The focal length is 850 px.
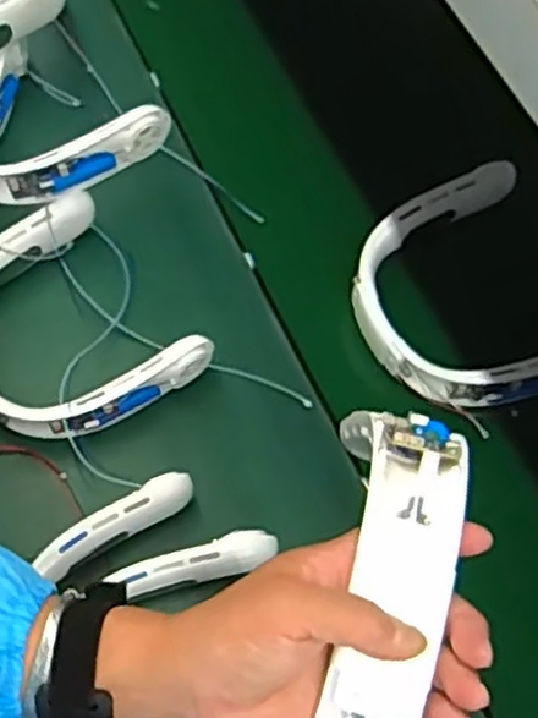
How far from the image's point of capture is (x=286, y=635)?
0.34 metres

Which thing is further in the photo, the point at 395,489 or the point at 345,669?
the point at 395,489

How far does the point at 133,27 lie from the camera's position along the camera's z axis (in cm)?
105.5

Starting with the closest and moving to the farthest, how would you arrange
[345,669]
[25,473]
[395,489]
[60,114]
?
[345,669], [395,489], [25,473], [60,114]

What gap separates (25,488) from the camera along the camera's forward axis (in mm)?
743

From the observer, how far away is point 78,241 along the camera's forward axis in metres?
0.86

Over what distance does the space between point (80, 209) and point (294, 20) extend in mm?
568

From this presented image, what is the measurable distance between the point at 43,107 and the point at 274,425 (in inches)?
17.95

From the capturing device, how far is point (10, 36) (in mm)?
876

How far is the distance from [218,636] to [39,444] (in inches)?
17.62

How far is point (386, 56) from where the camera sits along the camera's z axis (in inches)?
47.60

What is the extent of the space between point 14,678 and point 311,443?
447 millimetres

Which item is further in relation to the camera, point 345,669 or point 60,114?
point 60,114

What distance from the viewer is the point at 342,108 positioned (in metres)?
1.21

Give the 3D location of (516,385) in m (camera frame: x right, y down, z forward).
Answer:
(0.213, 0.028, 0.796)

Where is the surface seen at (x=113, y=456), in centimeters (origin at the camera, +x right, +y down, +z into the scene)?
(-14.6, 9.3, 78.0)

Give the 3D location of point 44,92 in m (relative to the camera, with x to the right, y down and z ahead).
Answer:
(-0.251, -0.293, 0.955)

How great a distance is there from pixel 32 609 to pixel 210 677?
0.09 meters

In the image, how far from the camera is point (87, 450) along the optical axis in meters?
0.78

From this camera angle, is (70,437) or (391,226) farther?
(391,226)

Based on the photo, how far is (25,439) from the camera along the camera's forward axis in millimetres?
752

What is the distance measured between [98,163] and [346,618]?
57.8cm

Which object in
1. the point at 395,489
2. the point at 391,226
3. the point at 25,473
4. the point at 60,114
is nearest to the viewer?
the point at 395,489
